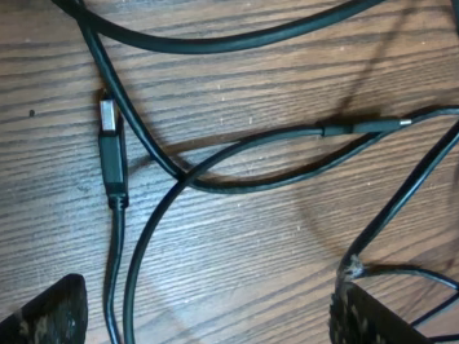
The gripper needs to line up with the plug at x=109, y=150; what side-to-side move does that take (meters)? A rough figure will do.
About 0.04 m to the left.
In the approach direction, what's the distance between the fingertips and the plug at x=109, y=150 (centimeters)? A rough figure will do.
7 cm more.
